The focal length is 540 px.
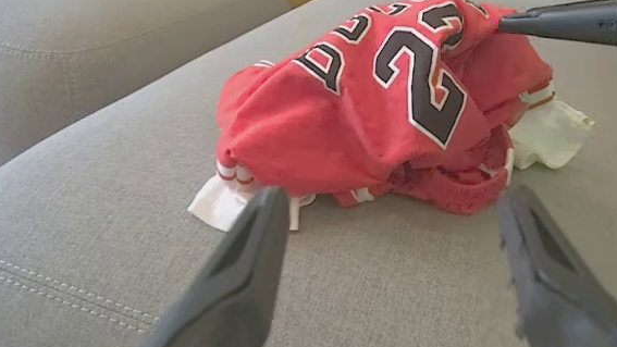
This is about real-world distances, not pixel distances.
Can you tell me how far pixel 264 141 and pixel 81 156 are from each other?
0.561ft

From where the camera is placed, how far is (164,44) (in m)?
0.735

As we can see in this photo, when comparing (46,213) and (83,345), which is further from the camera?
(46,213)

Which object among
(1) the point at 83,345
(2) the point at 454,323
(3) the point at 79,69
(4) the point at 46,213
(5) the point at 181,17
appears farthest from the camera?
(5) the point at 181,17

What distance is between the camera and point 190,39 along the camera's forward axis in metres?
0.774

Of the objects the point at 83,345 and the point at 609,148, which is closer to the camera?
the point at 83,345

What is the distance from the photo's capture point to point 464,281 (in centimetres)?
31.3

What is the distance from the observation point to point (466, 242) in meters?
0.335

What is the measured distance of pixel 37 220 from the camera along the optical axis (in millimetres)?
379

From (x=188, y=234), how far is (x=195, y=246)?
1.1 centimetres

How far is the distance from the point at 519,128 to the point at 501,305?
0.156m

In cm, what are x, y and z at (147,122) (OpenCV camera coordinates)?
(-12.7, -4.2, 45.6)

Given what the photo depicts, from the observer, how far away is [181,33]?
2.501 feet

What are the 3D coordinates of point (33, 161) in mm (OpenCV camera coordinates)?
(-198, -10, 429)

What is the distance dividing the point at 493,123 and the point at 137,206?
0.240 meters

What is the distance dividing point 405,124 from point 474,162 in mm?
70

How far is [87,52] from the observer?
2.180 feet

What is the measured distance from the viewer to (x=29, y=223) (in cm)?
37.9

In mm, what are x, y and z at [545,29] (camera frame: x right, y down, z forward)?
(152, -93, 321)

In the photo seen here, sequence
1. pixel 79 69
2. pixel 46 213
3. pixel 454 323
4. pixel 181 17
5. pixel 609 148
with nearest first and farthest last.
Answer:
pixel 454 323, pixel 46 213, pixel 609 148, pixel 79 69, pixel 181 17

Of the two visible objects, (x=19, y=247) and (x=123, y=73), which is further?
(x=123, y=73)

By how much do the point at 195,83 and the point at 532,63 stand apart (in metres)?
0.309

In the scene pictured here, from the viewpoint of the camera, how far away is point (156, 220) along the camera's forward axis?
0.365 meters
